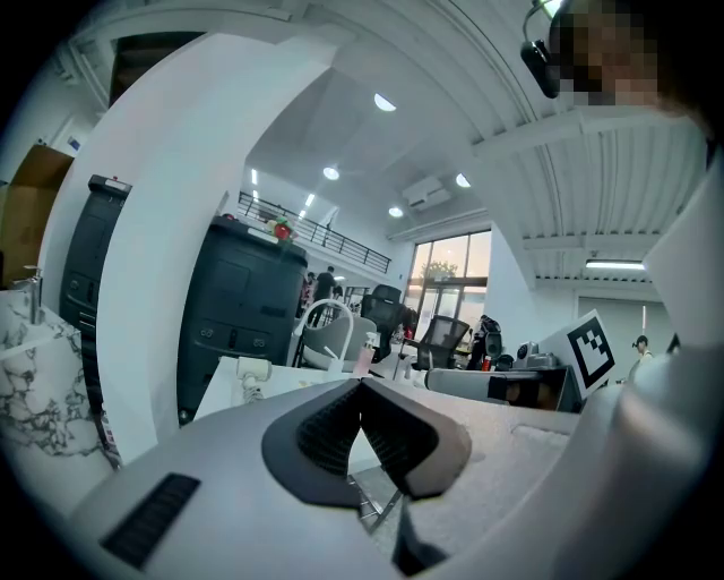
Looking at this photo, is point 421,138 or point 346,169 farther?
point 346,169

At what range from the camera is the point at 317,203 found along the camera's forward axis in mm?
5883

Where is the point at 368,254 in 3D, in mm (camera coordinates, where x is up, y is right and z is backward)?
(1559, 298, -7100)

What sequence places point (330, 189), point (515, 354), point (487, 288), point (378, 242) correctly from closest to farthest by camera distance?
1. point (515, 354)
2. point (487, 288)
3. point (330, 189)
4. point (378, 242)

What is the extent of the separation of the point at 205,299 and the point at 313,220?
21.174ft

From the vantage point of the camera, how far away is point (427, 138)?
10.525ft

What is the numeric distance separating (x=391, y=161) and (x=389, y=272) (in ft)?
14.54

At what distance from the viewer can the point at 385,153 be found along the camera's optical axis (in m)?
3.94

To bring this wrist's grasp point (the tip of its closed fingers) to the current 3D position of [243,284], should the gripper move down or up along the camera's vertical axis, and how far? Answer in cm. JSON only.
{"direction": "up", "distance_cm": 8.0}

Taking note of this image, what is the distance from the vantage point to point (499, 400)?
0.11 meters

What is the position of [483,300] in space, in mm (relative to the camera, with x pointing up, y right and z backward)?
(-291, 3706, -4519)

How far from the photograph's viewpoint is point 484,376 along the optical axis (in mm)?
121

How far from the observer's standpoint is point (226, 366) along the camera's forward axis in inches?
19.06

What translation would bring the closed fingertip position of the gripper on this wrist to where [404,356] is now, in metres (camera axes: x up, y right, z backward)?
(-0.711, 0.499, -1.786)

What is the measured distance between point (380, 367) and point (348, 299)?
465.6 cm

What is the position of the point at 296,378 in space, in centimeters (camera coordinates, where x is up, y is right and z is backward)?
(-35.5, -25.9, -62.2)

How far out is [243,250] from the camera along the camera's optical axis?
645mm

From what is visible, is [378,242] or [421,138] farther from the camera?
[378,242]

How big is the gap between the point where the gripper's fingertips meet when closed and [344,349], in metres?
0.63

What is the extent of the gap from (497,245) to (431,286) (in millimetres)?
2761

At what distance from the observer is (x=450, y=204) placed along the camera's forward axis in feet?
16.62

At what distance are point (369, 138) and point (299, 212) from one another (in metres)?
3.79

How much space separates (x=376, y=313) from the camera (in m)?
1.82

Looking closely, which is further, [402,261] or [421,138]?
[402,261]

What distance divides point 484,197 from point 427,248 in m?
5.53

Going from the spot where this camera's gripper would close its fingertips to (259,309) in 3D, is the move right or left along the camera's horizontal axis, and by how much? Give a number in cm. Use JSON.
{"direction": "left", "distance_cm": 46.2}

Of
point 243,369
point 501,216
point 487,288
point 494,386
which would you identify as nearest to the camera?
point 494,386
